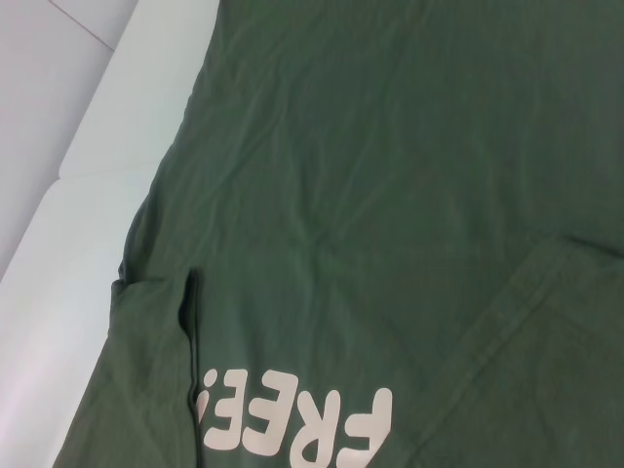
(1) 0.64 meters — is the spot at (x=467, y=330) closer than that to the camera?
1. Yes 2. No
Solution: 1
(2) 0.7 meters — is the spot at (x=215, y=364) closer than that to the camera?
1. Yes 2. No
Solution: 1
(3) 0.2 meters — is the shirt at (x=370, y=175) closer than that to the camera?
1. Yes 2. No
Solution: 2
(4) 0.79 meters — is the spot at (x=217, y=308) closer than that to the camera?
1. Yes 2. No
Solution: 1
